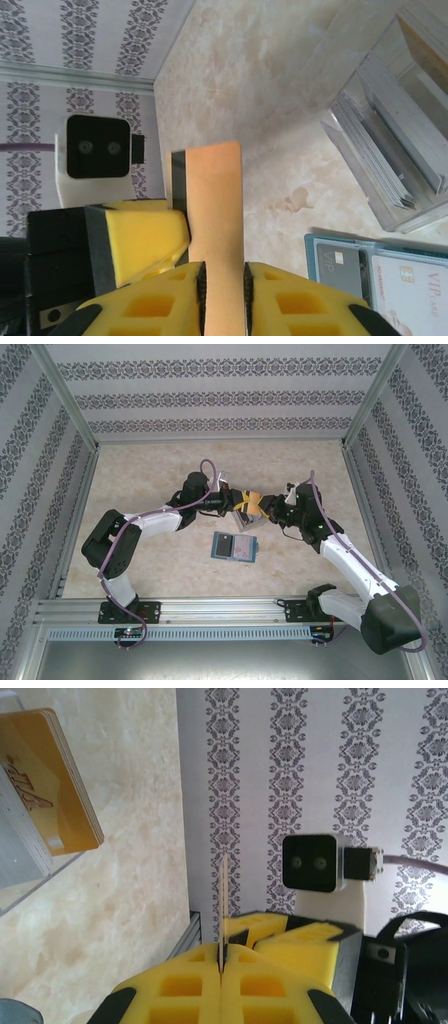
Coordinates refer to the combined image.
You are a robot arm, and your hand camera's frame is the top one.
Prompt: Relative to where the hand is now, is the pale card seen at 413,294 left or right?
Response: Right.

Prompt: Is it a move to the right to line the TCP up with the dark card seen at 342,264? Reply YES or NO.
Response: YES.

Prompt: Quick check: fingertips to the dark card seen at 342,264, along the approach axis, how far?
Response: 12.7 centimeters.

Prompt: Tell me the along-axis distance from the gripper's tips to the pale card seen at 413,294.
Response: 7.4 centimeters.

